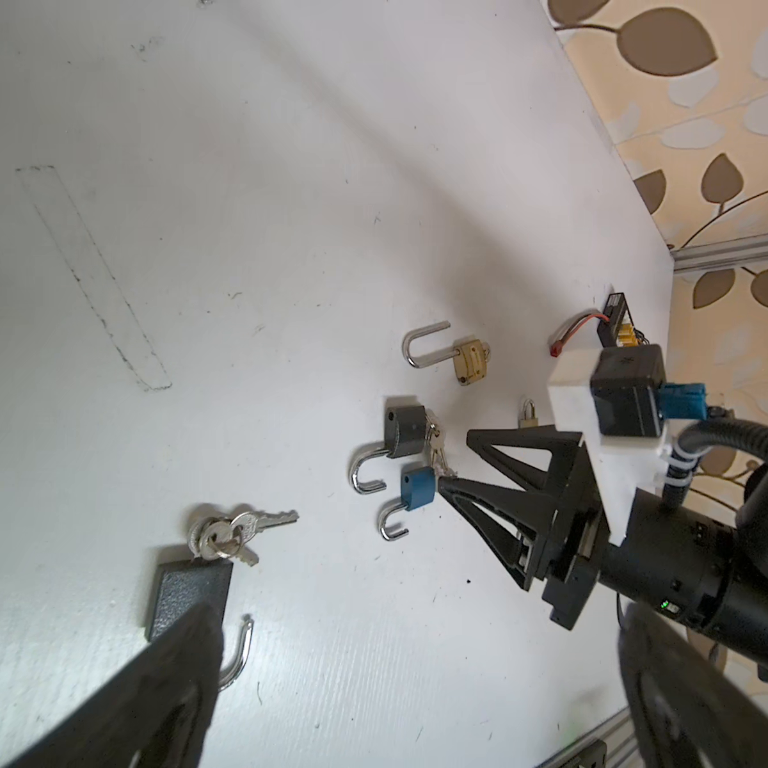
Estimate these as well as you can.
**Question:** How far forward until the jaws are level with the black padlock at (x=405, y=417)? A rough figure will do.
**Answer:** about 0.18m

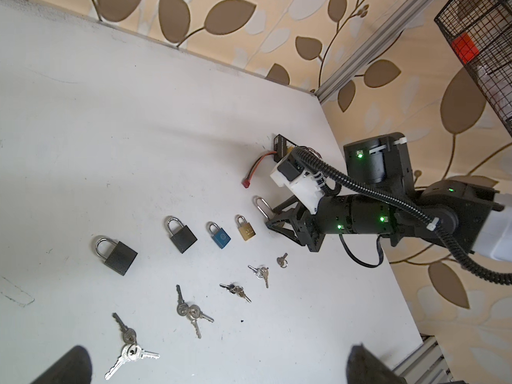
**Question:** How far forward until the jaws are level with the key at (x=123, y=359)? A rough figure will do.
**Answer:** about 0.13m

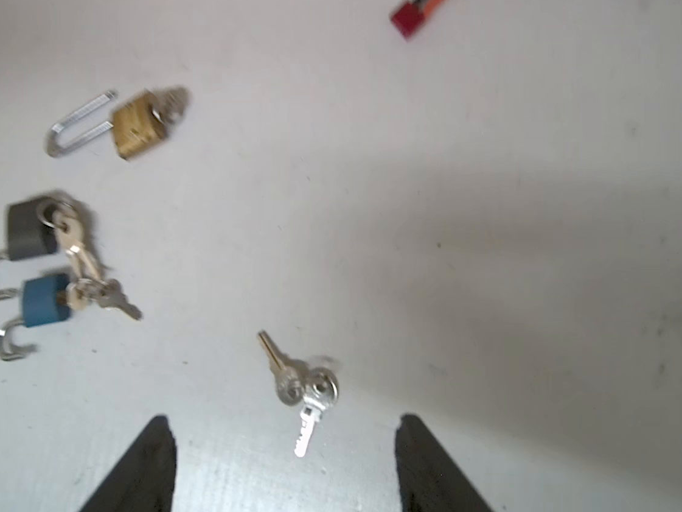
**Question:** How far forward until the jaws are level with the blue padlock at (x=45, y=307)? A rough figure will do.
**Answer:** about 0.11m

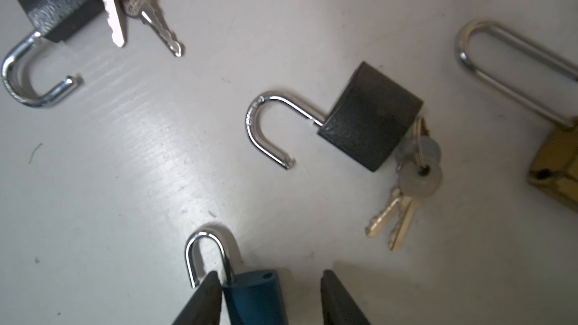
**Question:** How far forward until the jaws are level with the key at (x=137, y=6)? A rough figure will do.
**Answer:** about 0.06m

